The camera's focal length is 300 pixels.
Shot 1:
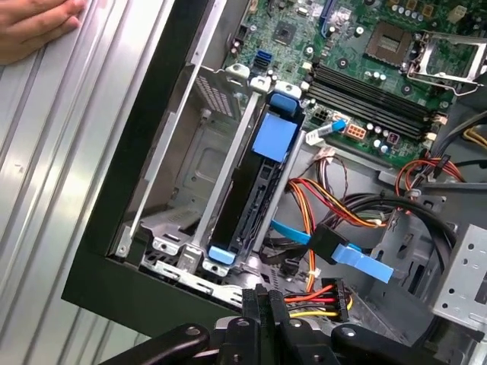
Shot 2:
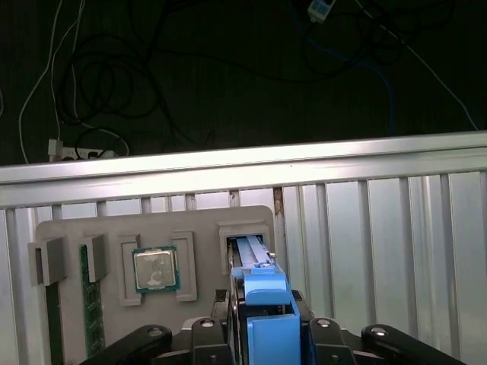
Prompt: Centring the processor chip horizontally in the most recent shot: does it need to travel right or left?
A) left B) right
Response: B) right

